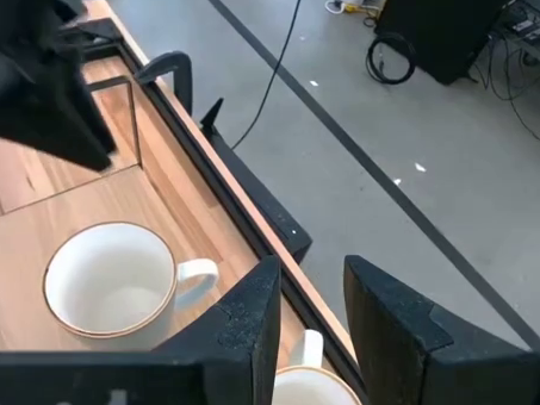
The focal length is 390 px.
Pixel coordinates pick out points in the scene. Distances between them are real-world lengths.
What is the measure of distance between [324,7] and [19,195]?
8.395ft

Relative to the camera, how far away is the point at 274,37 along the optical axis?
2.323 m

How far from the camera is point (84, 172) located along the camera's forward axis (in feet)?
1.774

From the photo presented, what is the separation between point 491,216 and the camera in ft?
5.668

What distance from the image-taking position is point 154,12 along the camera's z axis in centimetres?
226.4

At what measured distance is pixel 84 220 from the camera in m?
0.450

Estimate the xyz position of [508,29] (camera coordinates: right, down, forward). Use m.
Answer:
(1.324, -0.962, 2.114)

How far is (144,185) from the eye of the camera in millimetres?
492

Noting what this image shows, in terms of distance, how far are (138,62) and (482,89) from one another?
223.9 centimetres

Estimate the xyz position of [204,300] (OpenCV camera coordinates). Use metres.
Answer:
(-0.071, 0.107, 0.424)

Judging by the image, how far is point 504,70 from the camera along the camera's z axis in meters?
2.418

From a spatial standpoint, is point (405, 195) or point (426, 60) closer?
point (405, 195)

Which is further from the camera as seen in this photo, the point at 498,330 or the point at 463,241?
the point at 463,241

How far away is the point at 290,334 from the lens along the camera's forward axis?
458 millimetres

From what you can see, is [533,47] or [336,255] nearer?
[336,255]

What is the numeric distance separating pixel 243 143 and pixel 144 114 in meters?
1.145

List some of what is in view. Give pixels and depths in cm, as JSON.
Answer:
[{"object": "pale green mug", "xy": [311, 386], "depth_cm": 27.8}]

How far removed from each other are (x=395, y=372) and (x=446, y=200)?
184.4 cm
